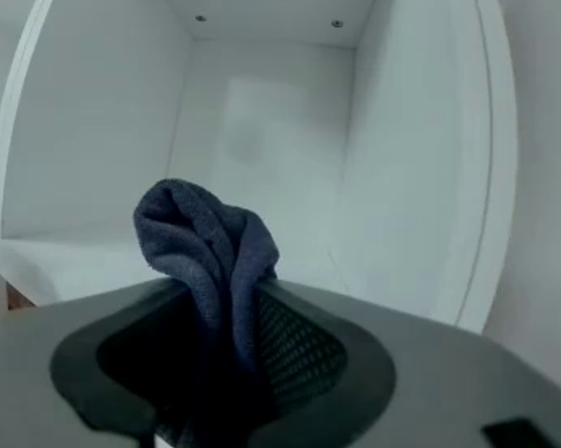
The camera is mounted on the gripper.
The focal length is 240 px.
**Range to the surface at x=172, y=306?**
9.1 cm

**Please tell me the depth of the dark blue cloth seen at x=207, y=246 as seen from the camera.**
11.2 cm

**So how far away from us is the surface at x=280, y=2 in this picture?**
20.8 cm

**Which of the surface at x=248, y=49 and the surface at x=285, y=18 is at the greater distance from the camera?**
The surface at x=248, y=49

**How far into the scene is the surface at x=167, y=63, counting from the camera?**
25.5 cm

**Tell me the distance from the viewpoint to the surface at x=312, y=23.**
24.5 cm

